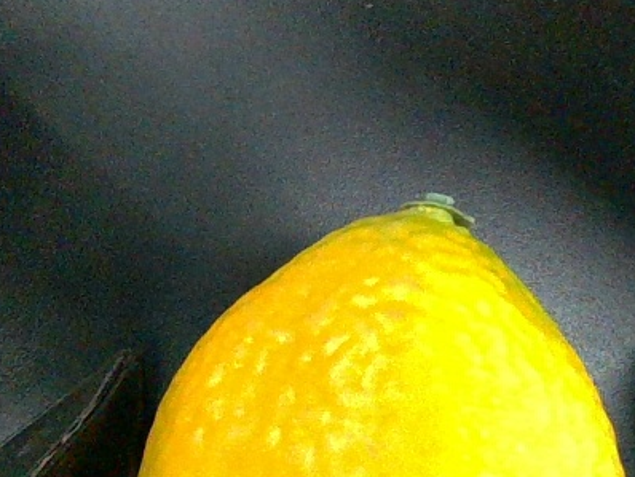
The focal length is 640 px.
* **the lemon near x=383, y=421 distance to camera:** 61mm
* **the surface at x=578, y=11 distance to camera:** 117mm
* **the surface at x=469, y=423 distance to camera:** 62mm
* **the surface at x=621, y=90 distance to camera:** 114mm
* **the surface at x=246, y=106 distance to camera:** 115mm
